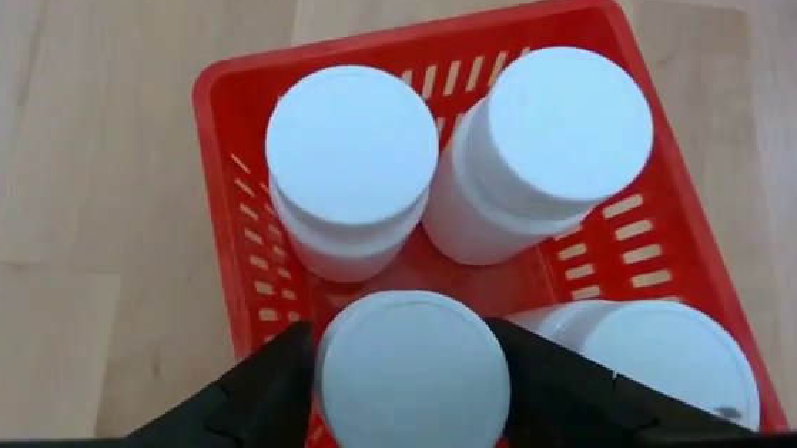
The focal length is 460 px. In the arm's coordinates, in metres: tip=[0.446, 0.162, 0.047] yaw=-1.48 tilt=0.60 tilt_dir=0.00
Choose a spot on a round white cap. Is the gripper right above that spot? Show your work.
Round white cap: at (412, 374)
Where the gripper would land: (394, 334)
Offset right in the image ≈ -0.001 m
Offset up in the image ≈ -0.009 m
Image right, in the arm's axes = (cos(yaw), sin(yaw)) = (cos(-1.48), sin(-1.48)) = (0.091, -0.996)
Image up, in the arm's axes = (-sin(yaw), cos(yaw)) = (0.996, 0.091)
Move = offset right × image right + offset up × image up = -0.001 × (0.091, -0.996) + (-0.009) × (0.996, 0.091) = (-0.009, 0.000) m
Target = tip + move = (0.446, 0.162) + (-0.009, 0.000) = (0.437, 0.162) m
Distance to move = √((-0.009)² + 0.000²) = 0.009 m
Lined up (within 0.02 m)? 0.009 < 0.02, so yes
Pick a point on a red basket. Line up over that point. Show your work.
Red basket: at (640, 253)
Where the gripper would land: (394, 334)
Offset right in the image ≈ 0.069 m
Offset up in the image ≈ 0.022 m
Image right, in the arm's axes = (cos(yaw), sin(yaw)) = (cos(-1.48), sin(-1.48)) = (0.091, -0.996)
Image up, in the arm's axes = (-sin(yaw), cos(yaw)) = (0.996, 0.091)
Move = offset right × image right + offset up × image up = 0.069 × (0.091, -0.996) + 0.022 × (0.996, 0.091) = (0.028, -0.067) m
Target = tip + move = (0.446, 0.162) + (0.028, -0.067) = (0.474, 0.095) m
Distance to move = √(0.028² + (-0.067)²) = 0.073 m
Lined up before moving (within 0.02 m)? 0.073 ≥ 0.02, so no
